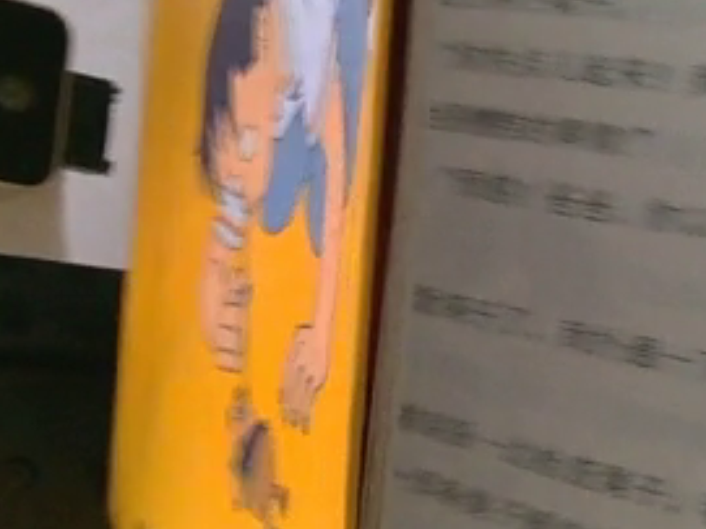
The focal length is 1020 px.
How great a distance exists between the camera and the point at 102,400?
18.6 centimetres

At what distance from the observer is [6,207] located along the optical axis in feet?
0.631

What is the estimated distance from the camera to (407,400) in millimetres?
173

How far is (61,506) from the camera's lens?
0.173 meters

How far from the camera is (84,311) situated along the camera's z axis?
192 millimetres

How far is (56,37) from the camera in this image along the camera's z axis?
196mm

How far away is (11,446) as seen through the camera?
174 millimetres
